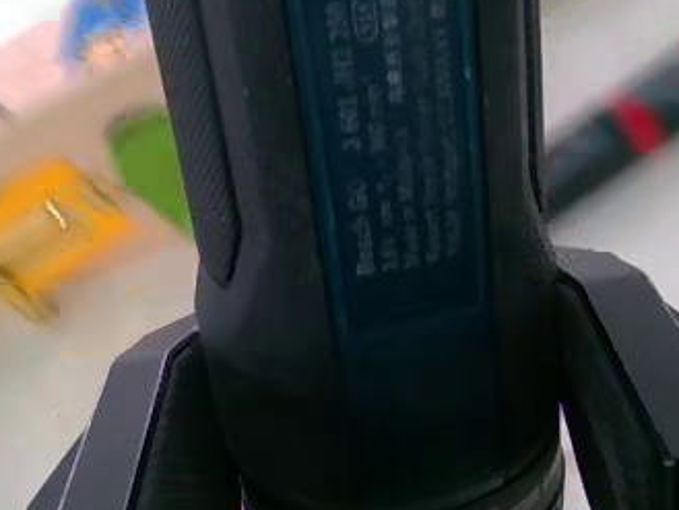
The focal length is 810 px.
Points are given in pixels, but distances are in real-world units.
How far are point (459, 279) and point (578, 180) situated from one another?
0.315 m

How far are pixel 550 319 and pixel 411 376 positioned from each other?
16mm

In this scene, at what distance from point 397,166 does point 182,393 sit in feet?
0.103

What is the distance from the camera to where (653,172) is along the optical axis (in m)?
0.369

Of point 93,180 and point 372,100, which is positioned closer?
point 372,100

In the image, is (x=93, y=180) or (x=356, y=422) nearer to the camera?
(x=356, y=422)

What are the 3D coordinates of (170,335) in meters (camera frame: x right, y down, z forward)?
(-0.018, 0.008, 0.085)

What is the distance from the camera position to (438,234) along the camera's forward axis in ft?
0.218

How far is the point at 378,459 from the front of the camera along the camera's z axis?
0.244 feet

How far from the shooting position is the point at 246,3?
5.9 centimetres

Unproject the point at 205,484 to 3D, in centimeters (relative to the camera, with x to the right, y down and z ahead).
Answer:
(-1.3, 2.2, 7.7)

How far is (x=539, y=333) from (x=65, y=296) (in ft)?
1.403

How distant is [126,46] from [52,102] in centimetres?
5.6

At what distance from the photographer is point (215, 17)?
60 mm

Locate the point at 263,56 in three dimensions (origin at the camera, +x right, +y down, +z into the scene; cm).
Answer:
(-0.6, -1.5, 6.0)

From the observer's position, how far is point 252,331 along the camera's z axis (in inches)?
2.82

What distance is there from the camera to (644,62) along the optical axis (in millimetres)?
406

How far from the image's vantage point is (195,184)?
0.069 metres

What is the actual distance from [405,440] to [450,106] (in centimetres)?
3.0

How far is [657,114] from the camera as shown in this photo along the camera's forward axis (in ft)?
1.198
